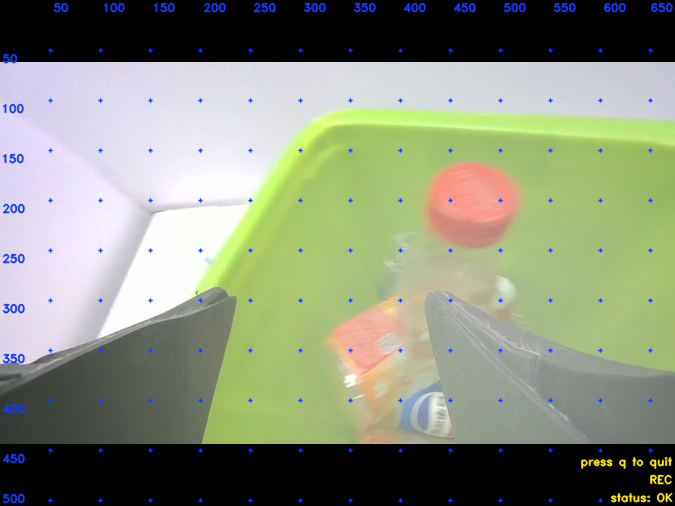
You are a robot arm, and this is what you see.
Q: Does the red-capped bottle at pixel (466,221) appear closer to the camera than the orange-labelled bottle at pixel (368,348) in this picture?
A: Yes
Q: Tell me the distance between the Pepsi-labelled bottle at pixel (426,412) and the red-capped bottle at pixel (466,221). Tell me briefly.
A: Best guess: 5.9 inches.
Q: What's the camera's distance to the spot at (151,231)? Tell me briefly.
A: It's roughly 35.0 inches from the lens.
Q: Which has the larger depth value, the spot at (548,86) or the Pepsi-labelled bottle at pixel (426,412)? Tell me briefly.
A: That would be the spot at (548,86).
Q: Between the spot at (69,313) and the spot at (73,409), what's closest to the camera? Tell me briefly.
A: The spot at (73,409), I think.
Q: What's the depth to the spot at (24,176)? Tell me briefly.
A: Somewhere near 26.3 inches.
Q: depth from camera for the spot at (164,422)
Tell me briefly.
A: About 3.6 inches from the camera.
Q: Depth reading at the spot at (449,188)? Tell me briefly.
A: 7.4 inches or so.
